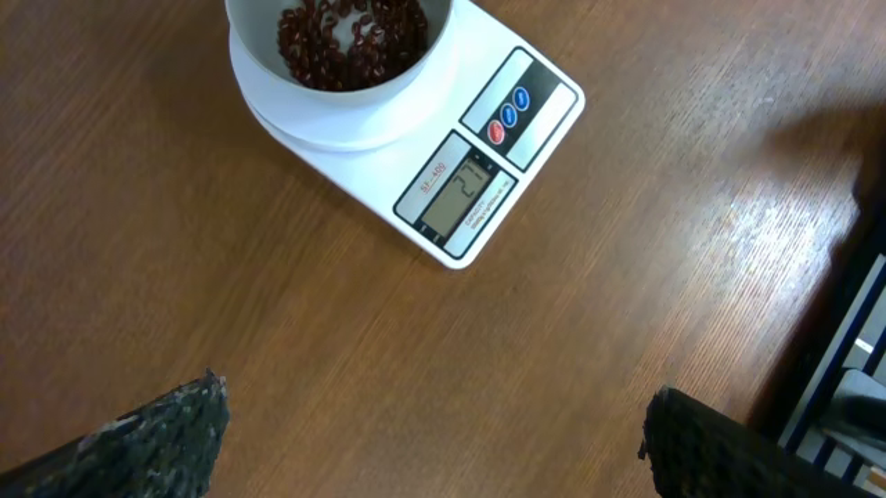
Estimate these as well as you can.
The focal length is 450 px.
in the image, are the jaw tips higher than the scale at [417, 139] no
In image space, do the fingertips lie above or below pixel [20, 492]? above
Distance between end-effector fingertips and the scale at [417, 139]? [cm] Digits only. 22.3
